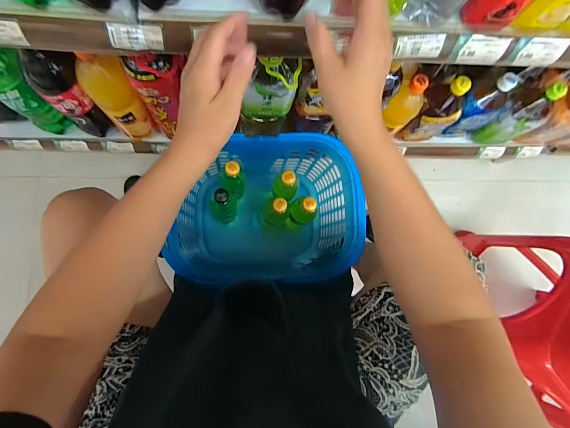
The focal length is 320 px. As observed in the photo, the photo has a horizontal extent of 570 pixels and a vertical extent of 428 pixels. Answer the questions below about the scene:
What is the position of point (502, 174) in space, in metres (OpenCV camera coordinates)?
(0.698, -0.128, 1.071)

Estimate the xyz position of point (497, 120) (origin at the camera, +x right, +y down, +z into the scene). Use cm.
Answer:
(47.9, -21.1, 75.0)

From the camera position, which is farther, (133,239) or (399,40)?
(399,40)

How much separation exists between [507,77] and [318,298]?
56.6 cm

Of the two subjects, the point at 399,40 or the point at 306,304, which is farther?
the point at 306,304

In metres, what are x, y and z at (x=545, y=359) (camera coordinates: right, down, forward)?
(0.414, 0.232, 0.533)

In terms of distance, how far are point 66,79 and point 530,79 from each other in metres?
0.914

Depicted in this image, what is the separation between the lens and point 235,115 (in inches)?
12.30

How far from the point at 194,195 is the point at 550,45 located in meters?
0.724

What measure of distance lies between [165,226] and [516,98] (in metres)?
0.776

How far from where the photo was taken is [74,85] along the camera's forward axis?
54.2 centimetres

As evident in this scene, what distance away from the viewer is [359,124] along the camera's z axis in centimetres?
31.3

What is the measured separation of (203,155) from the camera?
1.041 feet

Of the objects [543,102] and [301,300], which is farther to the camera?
[543,102]

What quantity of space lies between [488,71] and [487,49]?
38.0 centimetres

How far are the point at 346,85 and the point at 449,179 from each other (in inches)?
31.47

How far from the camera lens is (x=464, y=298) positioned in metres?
0.303

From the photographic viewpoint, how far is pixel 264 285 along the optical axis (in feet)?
1.531

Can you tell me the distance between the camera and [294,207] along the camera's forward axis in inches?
28.37

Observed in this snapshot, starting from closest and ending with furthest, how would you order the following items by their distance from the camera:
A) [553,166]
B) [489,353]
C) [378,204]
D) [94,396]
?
[489,353] → [378,204] → [94,396] → [553,166]

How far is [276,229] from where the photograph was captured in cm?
89.8

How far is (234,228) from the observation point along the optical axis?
87.1 cm

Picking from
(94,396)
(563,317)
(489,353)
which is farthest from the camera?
(563,317)
